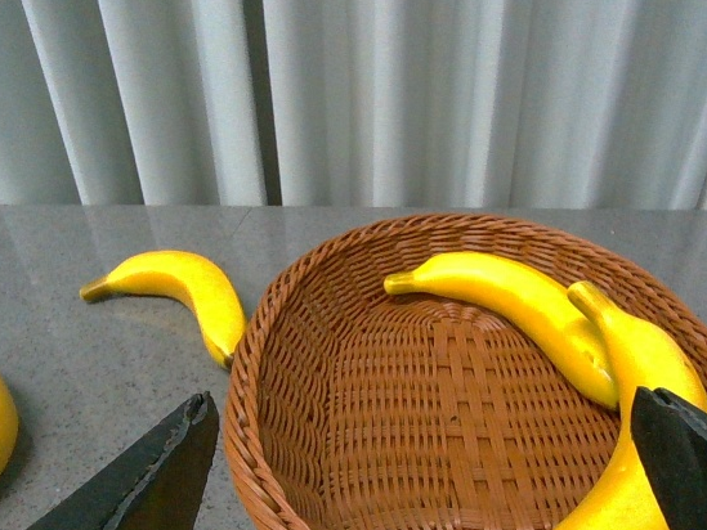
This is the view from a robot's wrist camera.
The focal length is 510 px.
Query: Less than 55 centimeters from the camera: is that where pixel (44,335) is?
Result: yes
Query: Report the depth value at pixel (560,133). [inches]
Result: roughly 24 inches
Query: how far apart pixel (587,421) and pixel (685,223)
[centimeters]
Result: roughly 41 centimeters
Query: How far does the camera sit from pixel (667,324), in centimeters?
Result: roughly 29 centimeters
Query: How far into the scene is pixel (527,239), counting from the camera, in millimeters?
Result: roughly 393 millimeters
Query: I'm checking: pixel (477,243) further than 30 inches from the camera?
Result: no
